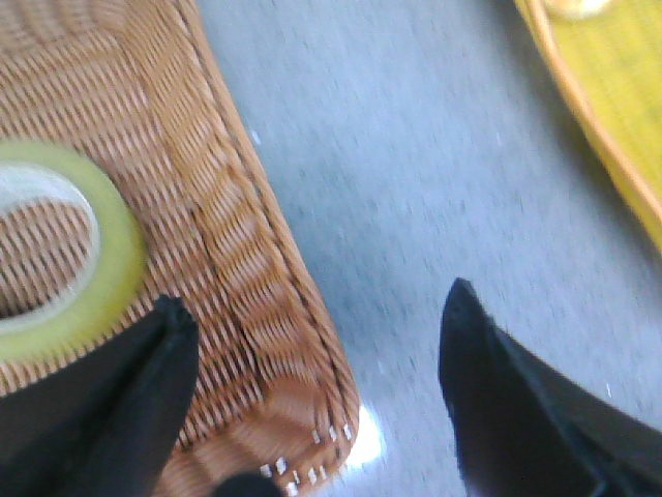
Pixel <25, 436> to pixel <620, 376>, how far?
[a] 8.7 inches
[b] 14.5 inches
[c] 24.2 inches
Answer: b
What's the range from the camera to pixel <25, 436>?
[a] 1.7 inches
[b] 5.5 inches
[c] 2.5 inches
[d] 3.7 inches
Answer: c
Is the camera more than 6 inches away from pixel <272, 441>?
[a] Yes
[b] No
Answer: a
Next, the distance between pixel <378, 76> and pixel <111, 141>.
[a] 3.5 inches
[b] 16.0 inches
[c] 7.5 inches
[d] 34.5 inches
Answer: c
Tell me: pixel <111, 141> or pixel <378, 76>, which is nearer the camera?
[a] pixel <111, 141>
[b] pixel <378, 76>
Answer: a
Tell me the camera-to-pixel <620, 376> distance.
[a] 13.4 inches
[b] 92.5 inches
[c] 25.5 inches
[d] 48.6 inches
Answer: a
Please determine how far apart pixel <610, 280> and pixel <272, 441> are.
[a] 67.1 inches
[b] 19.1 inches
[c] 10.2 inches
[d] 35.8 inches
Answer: c
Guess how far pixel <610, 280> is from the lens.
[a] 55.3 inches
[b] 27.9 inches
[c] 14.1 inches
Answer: c
